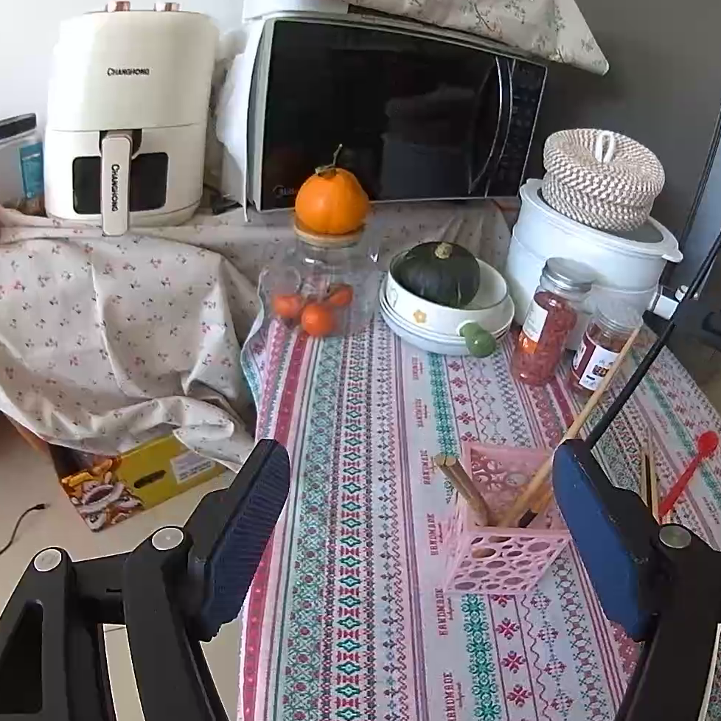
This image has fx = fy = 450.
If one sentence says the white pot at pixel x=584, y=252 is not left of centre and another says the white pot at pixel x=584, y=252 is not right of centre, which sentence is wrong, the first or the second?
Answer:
The second
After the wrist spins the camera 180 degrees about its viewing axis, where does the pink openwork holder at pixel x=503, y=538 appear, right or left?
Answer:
Left
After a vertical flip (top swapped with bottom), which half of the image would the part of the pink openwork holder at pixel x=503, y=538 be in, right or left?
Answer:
Right
